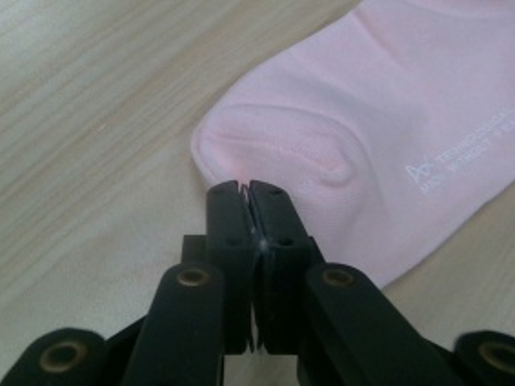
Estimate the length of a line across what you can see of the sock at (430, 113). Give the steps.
Physical size ~ 8.3 cm
Opposite edges: (346, 16), (498, 192)
Size in the image = sqrt((498 - 346)**2 + (192 - 16)**2) = 233 px
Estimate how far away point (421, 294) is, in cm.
11.7
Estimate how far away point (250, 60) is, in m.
0.15
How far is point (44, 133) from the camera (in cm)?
13.6
